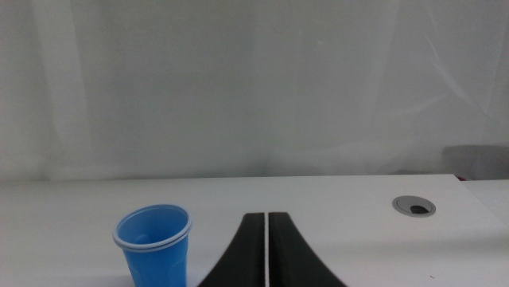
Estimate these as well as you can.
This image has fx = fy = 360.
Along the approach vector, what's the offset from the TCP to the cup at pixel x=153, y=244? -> The cup at pixel x=153, y=244 is 15.7 cm ahead.
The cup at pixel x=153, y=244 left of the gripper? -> yes
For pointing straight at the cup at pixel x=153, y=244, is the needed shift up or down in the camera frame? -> Down from the camera's view.
